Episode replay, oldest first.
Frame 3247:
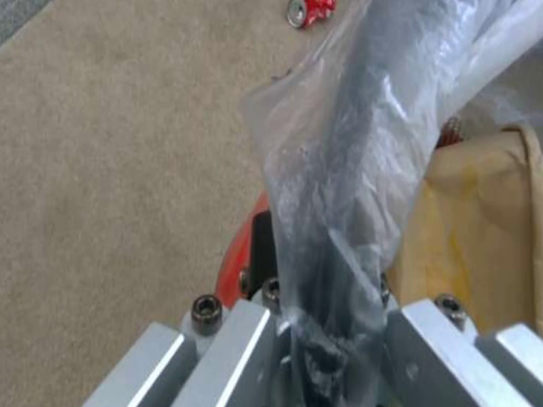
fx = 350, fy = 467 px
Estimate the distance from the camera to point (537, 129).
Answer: 0.156 m
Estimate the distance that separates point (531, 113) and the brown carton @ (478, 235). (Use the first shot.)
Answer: 0.050 m
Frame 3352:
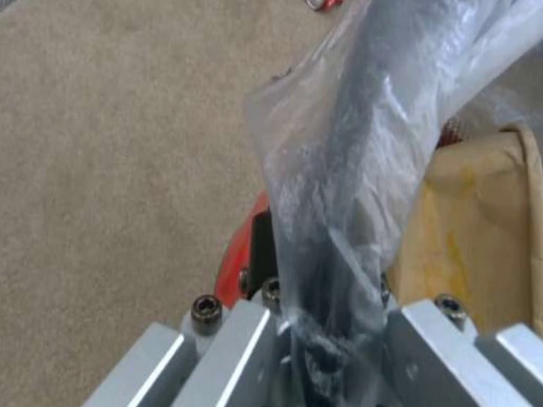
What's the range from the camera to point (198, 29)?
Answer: 0.622 m
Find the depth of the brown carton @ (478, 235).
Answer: 0.150 m
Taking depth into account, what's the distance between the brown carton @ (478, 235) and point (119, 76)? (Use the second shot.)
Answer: 0.505 m
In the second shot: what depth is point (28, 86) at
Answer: 0.461 m
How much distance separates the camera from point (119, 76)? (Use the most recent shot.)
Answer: 0.516 m
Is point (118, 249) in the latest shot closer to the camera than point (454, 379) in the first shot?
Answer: nope
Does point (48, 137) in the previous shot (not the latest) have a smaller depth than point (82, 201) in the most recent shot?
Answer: nope
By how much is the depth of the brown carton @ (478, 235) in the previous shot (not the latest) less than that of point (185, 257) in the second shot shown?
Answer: 0.272 m
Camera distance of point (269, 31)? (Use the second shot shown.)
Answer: 0.685 m
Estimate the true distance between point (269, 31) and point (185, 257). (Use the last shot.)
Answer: 0.414 m
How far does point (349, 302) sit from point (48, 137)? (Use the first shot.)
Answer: 0.524 m
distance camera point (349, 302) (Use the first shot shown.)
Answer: 0.092 m
